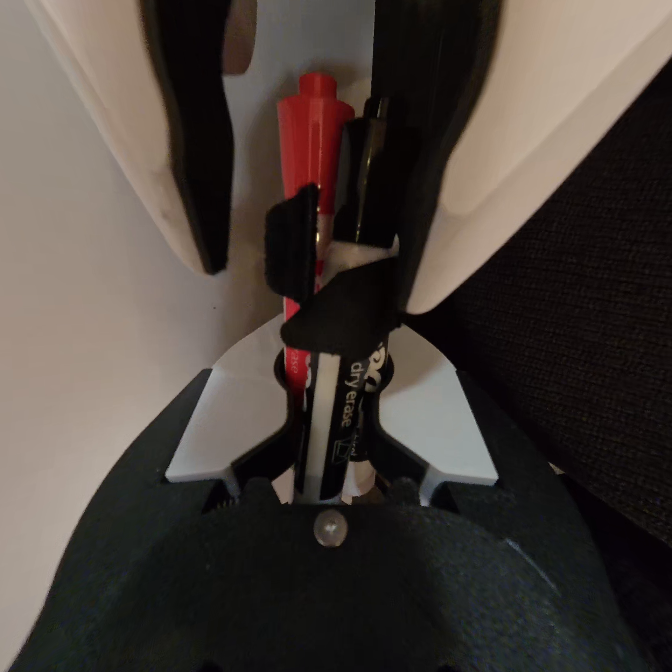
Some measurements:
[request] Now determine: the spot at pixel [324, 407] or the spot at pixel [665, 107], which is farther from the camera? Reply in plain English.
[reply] The spot at pixel [665, 107] lies farther out.
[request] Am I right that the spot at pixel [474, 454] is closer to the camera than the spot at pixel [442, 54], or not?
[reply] Nope
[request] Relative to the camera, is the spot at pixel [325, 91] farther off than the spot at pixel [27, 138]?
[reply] Nope
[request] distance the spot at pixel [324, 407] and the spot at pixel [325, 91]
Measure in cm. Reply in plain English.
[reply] Around 7 cm, point to point.
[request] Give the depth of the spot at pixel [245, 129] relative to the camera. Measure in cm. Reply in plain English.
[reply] It's 13 cm away.
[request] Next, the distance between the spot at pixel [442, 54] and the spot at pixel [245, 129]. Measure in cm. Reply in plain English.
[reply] Straight line: 12 cm.
